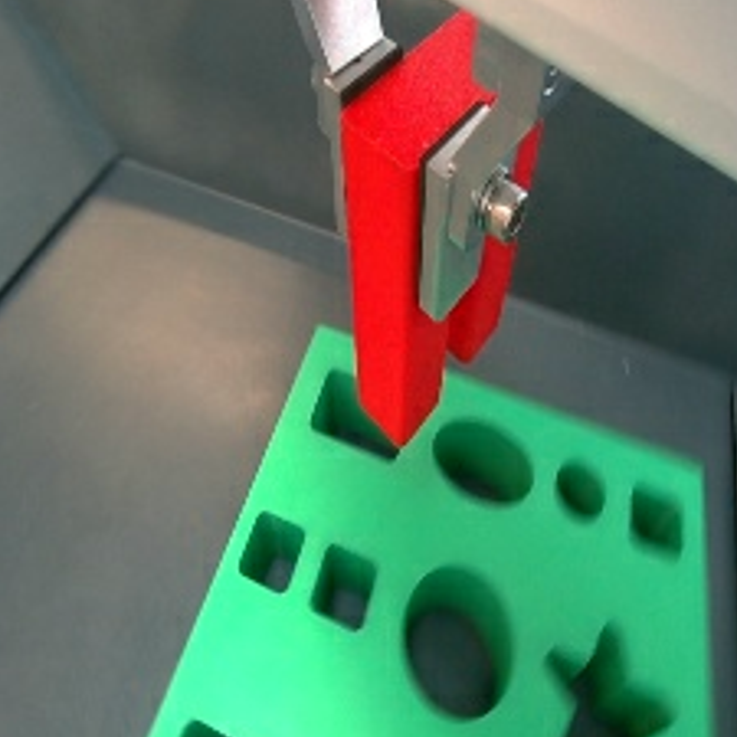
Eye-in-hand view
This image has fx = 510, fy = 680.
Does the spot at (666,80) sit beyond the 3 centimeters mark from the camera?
Yes.

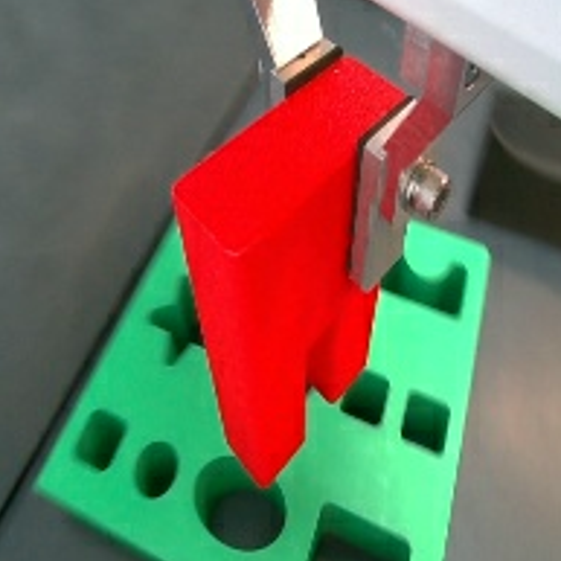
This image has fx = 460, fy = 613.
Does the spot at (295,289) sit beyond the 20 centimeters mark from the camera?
No.

